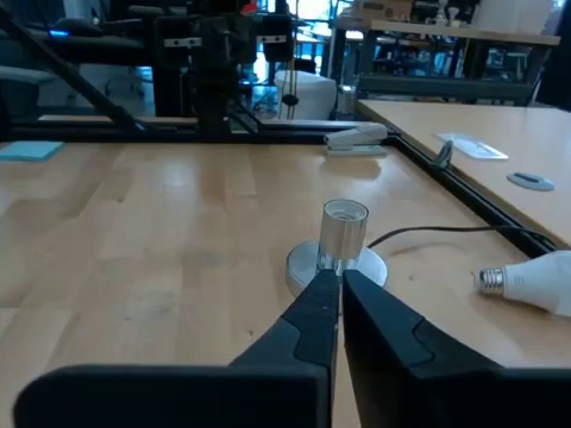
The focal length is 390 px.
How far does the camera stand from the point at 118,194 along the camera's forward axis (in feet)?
1.708

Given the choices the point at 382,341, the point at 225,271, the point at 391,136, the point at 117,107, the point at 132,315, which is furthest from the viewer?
the point at 391,136

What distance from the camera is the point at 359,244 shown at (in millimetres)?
349

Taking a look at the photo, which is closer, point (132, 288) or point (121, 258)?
point (132, 288)

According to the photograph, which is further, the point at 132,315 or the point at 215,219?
the point at 215,219

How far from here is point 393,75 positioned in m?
2.265

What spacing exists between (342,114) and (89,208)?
2177mm

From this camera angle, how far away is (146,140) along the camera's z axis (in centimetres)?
70.6

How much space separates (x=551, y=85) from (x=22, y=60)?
5.573 m

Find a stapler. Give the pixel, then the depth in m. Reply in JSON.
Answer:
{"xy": [358, 140], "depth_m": 0.712}

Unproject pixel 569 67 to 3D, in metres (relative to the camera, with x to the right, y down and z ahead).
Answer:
(3.487, -1.807, 4.576)

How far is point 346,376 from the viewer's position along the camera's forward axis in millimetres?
278

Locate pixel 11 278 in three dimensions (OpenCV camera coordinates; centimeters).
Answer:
(-24.9, 5.9, 35.7)

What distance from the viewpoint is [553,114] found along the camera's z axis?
118.9 centimetres

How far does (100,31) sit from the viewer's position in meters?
1.045

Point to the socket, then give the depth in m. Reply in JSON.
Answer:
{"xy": [340, 243], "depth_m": 0.340}

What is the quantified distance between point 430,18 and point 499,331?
2.377m

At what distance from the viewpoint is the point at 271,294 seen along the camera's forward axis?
0.355m

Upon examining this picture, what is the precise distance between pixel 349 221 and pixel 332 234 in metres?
0.022

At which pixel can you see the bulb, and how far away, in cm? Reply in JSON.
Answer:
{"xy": [544, 283], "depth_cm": 33.8}
